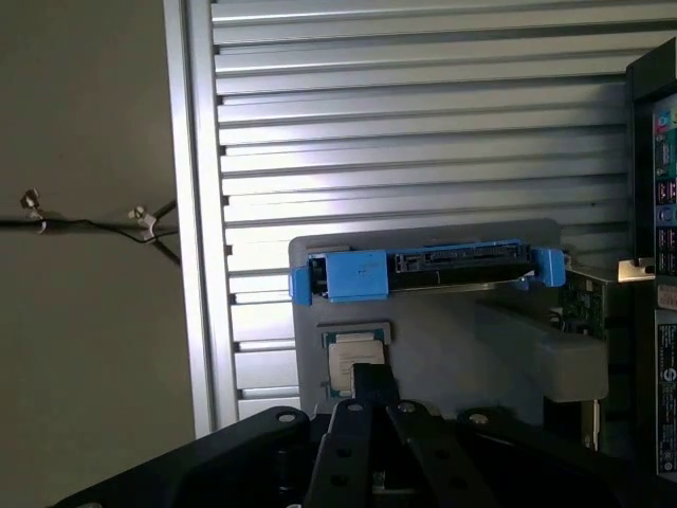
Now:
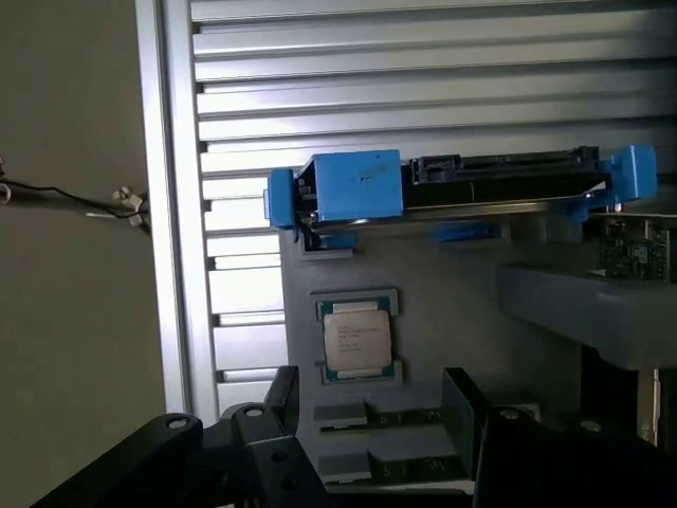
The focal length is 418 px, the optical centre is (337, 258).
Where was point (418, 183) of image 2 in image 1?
[399, 272]
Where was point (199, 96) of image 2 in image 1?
[222, 158]
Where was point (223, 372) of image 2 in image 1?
[243, 390]
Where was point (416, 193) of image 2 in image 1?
[398, 279]
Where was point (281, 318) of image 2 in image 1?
[292, 344]
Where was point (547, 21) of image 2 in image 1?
[517, 94]
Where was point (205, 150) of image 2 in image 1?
[227, 203]
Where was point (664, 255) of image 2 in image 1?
[601, 304]
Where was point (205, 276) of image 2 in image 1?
[228, 311]
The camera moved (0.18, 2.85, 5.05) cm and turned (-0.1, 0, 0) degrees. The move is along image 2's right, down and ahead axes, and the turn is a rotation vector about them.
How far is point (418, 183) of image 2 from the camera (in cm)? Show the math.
Same point in image 1: (399, 272)
Lens distortion: small
With the camera's turn undone = (399, 272) rotated by (0.1, 0, 0) degrees = (399, 271)
Shift in y = 271 - 183 = 88 px
Pixels from centre = 271 - 258 = 13 px
Depth = (focal length * move down - pixels from centre * move ahead) / shift = (418 * 2.85 - 13 * 5.05) / 88 = (1191.3 - 65.65) / 88 = 1125.65 / 88 = 12.8 cm
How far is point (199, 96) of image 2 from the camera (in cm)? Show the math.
Same point in image 1: (222, 158)
Lens distortion: small
With the camera's turn undone = (222, 158) rotated by (0.1, 0, 0) degrees = (222, 157)
Shift in y = 157 - 96 = 61 px
Pixels from centre = 157 - 258 = -101 px
Depth = (focal length * move down - pixels from centre * move ahead) / shift = (418 * 2.85 - (-101) * 5.05) / 61 = (1191.3 - (-510.05)) / 61 = 1701.35 / 61 = 27.9 cm
